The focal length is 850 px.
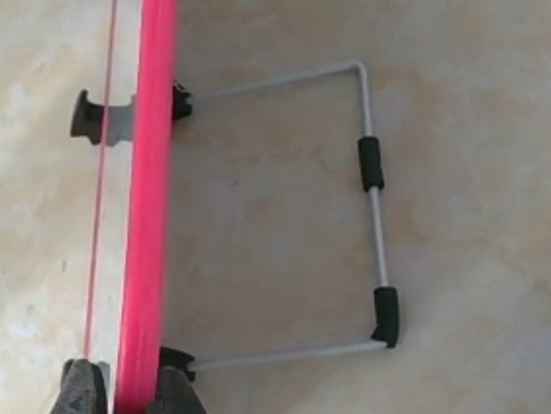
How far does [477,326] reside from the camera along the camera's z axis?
1.231 ft

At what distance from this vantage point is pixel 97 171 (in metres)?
0.490

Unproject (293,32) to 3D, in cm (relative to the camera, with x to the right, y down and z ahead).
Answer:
(0.8, -9.5, 47.6)

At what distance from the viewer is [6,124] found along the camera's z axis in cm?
53.7

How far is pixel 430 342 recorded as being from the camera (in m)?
0.380

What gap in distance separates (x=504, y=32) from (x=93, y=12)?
258 mm

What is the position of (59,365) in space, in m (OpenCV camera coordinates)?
(-0.119, 0.087, 0.450)

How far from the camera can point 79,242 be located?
1.564 feet

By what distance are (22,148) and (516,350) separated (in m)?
0.319

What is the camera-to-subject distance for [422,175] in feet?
1.356

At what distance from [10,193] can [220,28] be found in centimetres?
16.2

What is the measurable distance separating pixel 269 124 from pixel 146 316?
0.341 m

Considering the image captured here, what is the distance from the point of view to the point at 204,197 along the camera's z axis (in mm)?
455

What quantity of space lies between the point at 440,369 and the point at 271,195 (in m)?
0.125

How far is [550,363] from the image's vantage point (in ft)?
1.176

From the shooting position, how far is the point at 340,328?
398 millimetres

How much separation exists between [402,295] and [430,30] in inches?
5.44

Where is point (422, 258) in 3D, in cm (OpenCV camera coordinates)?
(6.5, 2.4, 39.7)
